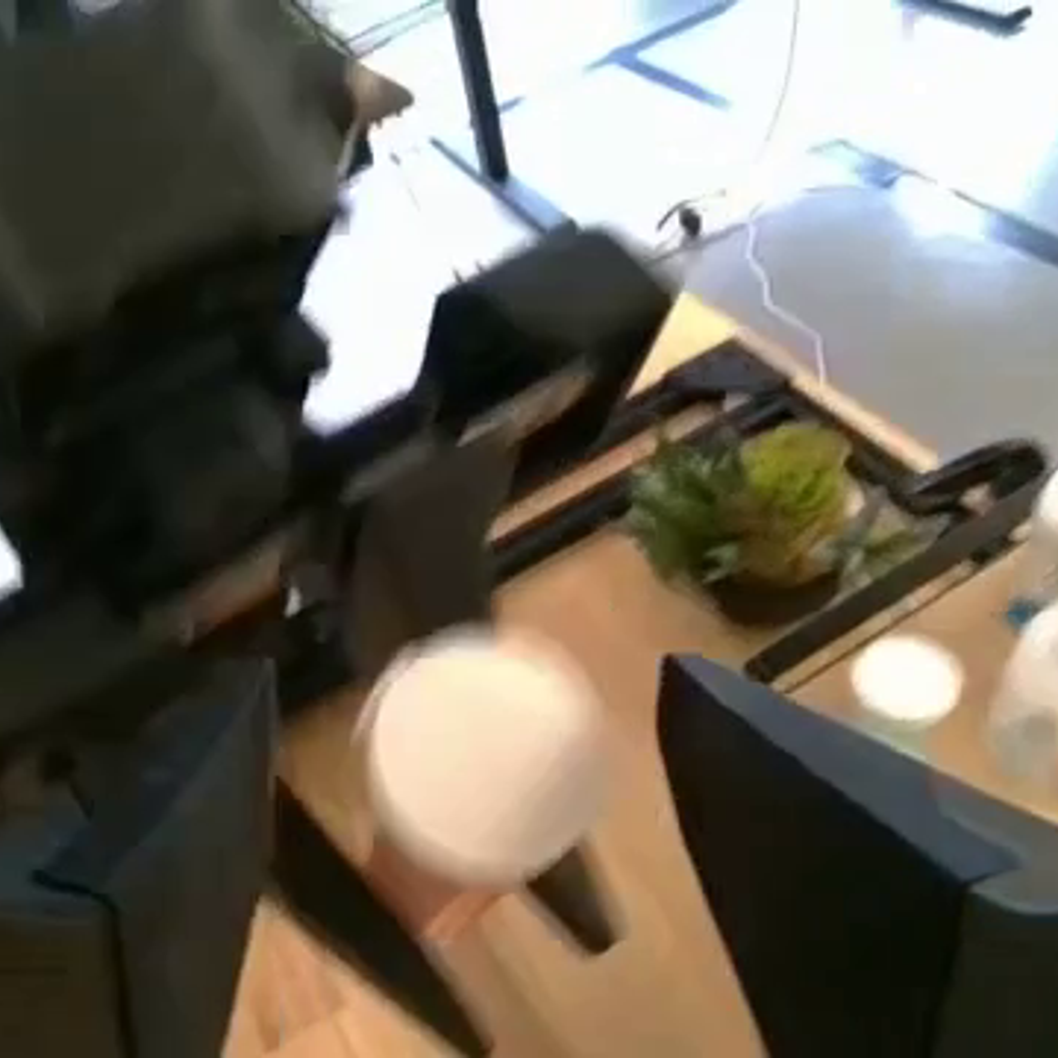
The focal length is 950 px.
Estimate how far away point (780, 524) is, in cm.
46.5
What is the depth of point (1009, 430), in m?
1.649
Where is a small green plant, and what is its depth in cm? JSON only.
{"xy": [747, 515], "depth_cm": 46.5}
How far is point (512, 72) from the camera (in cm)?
308.0
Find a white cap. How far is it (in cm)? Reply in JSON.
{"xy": [527, 718], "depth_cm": 10.4}
